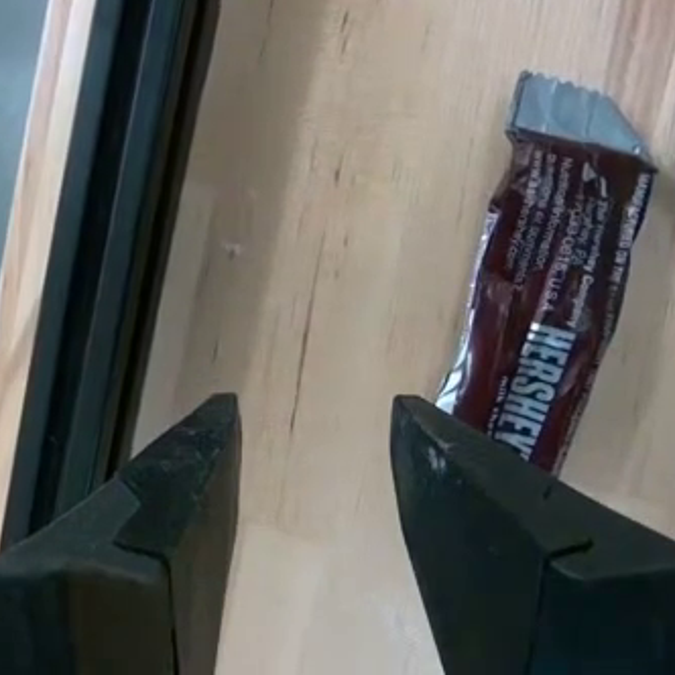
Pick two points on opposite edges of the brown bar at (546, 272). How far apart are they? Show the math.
Actual size ≈ 2.8 cm
Opposite edges: (476, 255), (622, 292)
Apparent size = sqrt((622 - 476)^2 + (292 - 255)^2) = 151 px
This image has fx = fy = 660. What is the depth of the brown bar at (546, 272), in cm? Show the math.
Depth = focal length * actual size / apparent size = 660 * 2.8 / 151 = 12.2 cm
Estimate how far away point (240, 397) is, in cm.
15.3
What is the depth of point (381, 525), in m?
0.15
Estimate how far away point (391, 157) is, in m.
0.14
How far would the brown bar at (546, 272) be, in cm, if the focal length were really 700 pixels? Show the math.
Depth = focal length * actual size / apparent size = 700 * 2.8 / 151 = 13.0 cm
